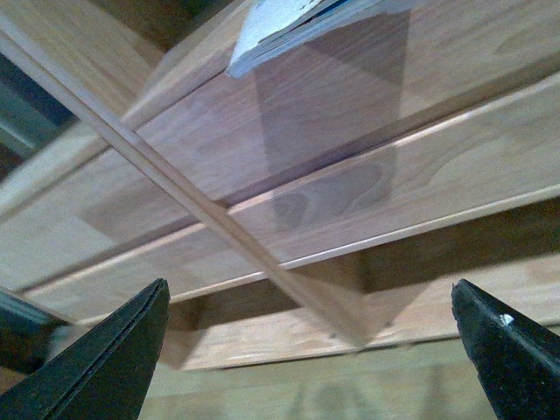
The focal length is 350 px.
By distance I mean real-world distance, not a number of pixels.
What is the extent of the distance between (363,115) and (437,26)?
0.10 m

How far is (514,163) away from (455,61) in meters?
0.15

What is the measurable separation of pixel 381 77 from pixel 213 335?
3.386 ft

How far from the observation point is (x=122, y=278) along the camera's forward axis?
0.65m

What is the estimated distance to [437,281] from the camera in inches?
31.34

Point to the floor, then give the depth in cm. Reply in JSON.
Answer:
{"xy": [306, 385], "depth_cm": 88.1}

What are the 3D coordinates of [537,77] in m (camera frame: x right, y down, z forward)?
(0.227, -0.120, 0.304)

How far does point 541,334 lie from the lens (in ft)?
0.25

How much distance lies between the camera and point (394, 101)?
1.069 feet

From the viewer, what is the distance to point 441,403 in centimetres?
67.6

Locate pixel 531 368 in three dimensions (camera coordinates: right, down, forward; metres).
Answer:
(0.053, 0.033, 0.073)

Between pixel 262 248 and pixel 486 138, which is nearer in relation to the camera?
pixel 486 138

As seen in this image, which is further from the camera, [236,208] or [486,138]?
[236,208]

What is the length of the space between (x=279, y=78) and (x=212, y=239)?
285mm

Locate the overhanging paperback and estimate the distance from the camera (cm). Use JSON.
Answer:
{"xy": [289, 26], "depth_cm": 19.3}

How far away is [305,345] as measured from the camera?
0.91m

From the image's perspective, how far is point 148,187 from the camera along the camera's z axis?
1.474ft

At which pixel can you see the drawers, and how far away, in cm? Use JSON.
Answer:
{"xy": [350, 105], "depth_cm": 33.3}

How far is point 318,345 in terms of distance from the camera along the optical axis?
0.88 meters
